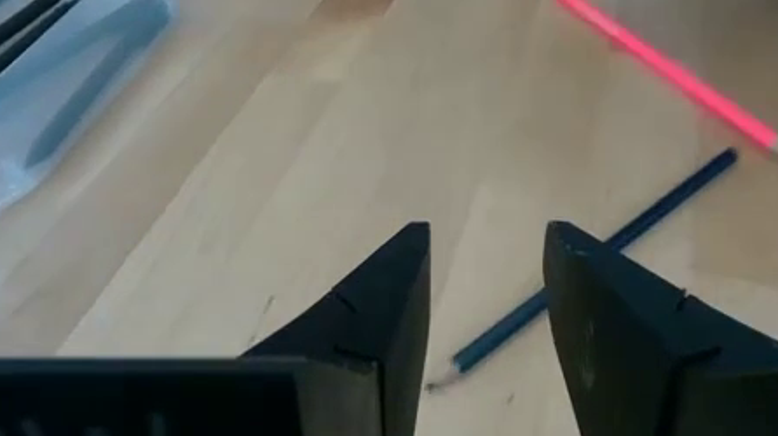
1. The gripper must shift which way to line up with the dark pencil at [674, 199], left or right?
right
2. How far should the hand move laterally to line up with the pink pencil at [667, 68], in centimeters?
right: 11.3
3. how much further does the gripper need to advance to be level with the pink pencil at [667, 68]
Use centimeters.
20.6
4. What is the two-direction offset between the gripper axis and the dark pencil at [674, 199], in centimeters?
right: 9.3, down: 4.5
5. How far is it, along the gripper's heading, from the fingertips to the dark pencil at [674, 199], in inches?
5.1
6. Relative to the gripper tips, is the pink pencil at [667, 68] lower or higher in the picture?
higher
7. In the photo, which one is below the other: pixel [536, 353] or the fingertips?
pixel [536, 353]
